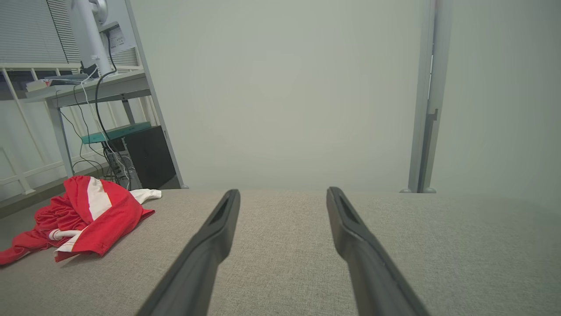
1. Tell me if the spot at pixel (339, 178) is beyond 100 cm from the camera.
no
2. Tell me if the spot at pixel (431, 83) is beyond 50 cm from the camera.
yes
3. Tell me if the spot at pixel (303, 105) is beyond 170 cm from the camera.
no
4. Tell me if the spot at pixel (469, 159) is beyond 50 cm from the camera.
yes
